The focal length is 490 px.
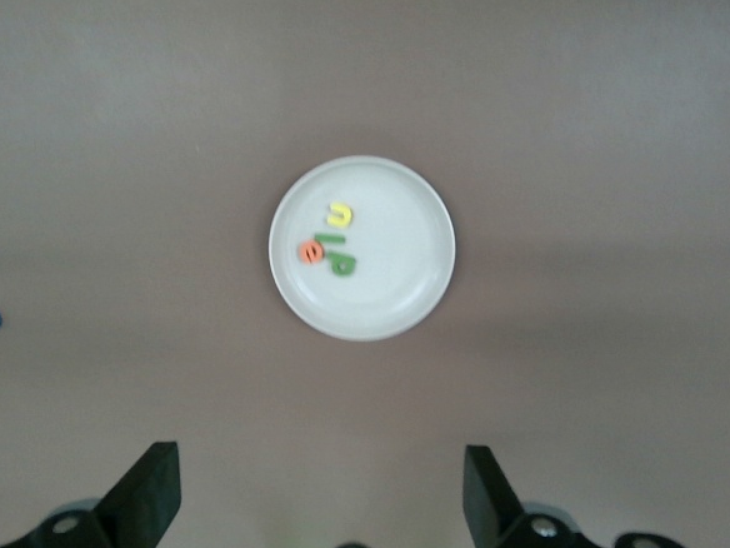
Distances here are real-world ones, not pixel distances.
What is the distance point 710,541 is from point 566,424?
0.273 m

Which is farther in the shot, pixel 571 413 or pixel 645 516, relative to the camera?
pixel 645 516

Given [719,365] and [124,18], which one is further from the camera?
[719,365]

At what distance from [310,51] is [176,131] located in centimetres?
16.3

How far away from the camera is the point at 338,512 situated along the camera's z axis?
62.8 cm

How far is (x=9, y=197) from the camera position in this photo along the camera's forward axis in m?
0.523

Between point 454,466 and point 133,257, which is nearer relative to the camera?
point 133,257

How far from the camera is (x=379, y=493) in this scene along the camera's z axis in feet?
2.038

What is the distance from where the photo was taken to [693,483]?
2.033ft

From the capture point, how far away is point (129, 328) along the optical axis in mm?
563

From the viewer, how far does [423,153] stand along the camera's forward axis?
1.690 feet

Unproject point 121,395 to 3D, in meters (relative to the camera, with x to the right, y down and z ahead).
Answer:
(-0.299, 0.150, 0.585)

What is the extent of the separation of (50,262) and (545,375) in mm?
592

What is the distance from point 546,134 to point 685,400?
372 mm

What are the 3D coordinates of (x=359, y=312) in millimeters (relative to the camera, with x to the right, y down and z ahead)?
(-7, 44, 553)

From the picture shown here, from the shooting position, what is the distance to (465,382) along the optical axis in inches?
22.92

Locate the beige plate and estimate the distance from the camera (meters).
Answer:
(361, 248), 0.538 meters

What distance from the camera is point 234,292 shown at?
553mm
